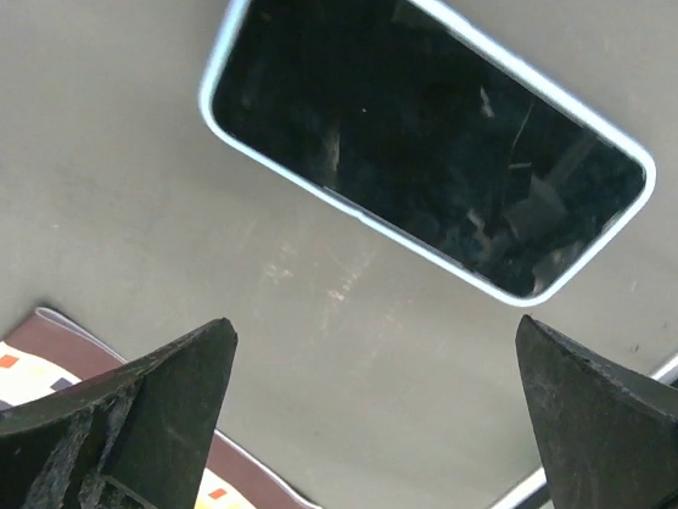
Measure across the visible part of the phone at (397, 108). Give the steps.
Actual size ≈ 15.5 cm
Edges: (229, 9), (613, 236)
Apparent size = sqrt((613 - 229)^2 + (236 - 9)^2) = 446 px
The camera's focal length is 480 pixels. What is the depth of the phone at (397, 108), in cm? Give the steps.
Depth = focal length * actual size / apparent size = 480 * 15.5 / 446 = 16.7 cm
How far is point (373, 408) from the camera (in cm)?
25.0
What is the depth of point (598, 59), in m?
0.159
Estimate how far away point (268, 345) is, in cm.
23.3
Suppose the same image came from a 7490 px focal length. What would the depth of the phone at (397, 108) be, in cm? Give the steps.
Depth = focal length * actual size / apparent size = 7490 * 15.5 / 446 = 260.3 cm
